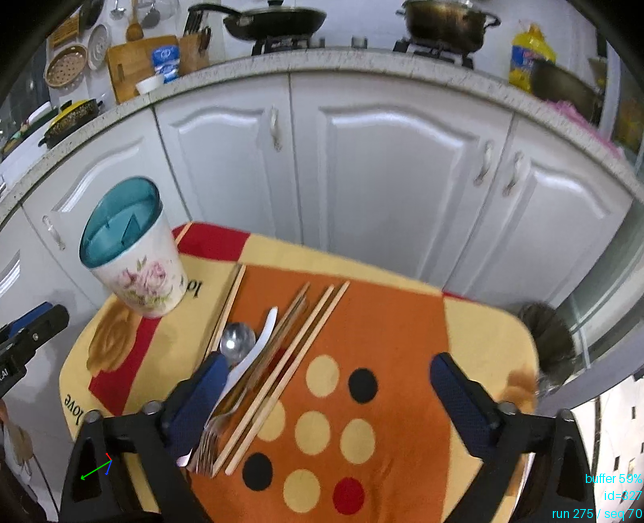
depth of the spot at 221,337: 23.4 centimeters
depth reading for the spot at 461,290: 67.4 centimeters
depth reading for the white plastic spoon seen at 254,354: 22.2 centimeters
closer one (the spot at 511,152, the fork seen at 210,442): The fork seen at 210,442
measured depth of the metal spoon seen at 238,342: 22.6 centimeters
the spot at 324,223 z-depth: 65.1 centimeters
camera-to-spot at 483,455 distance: 5.4 centimeters
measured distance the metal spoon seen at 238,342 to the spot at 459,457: 24.1 centimeters
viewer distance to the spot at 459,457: 16.2 centimeters
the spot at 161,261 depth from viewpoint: 22.5 centimeters
